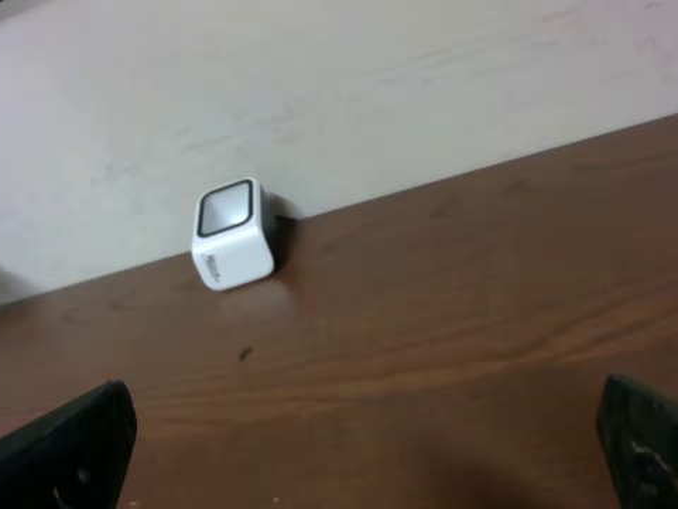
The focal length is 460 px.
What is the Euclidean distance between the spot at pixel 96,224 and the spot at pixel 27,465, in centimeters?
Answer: 69.2 centimeters.
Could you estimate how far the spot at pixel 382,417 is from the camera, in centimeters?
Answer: 30.8 centimeters.
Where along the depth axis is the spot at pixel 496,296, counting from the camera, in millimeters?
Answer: 370 millimeters.
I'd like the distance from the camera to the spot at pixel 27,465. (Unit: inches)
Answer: 2.9 inches.
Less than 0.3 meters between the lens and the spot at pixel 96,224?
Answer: No.
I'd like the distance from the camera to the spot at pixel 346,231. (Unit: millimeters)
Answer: 568 millimeters.
